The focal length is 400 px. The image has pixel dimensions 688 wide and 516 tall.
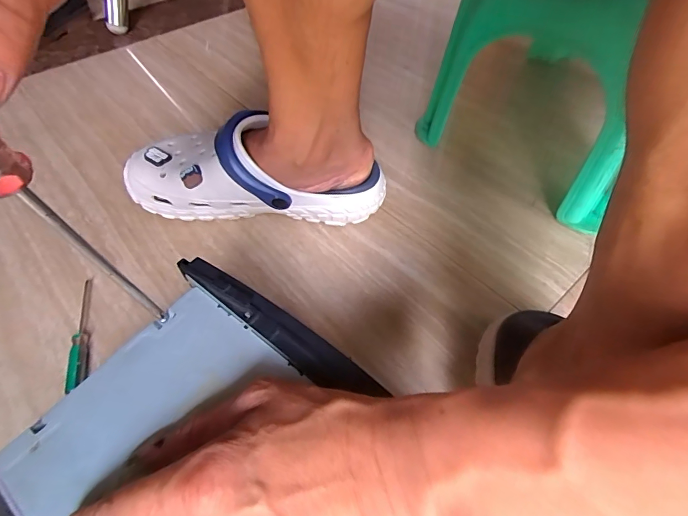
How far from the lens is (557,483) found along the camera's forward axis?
12.6cm

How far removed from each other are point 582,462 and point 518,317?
0.729ft

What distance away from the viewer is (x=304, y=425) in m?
0.160

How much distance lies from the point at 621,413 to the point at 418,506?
0.240 ft

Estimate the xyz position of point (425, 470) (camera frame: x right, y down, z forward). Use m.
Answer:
(0.029, 0.075, 0.143)

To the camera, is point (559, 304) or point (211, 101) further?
point (211, 101)

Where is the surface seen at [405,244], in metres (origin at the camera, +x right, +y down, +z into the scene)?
(0.066, -0.015, 0.435)

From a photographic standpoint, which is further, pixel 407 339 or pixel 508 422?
pixel 407 339

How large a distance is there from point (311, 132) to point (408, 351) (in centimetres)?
21.2

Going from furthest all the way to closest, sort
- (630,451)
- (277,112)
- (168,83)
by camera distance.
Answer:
1. (168,83)
2. (277,112)
3. (630,451)

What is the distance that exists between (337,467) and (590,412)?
8.8 centimetres

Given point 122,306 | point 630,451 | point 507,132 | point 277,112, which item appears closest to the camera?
point 630,451

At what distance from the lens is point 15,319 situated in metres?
0.370

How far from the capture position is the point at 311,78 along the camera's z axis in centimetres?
28.8

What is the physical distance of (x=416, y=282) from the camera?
404 millimetres

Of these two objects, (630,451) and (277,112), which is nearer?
(630,451)

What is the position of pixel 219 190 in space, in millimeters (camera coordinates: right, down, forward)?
(-127, -69, 401)

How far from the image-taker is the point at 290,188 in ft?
1.312

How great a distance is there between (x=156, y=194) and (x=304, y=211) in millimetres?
158

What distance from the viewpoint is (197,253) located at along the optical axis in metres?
0.424

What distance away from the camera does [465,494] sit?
13.8 cm

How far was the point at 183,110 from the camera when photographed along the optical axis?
0.593 meters

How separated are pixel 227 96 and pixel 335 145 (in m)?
0.334
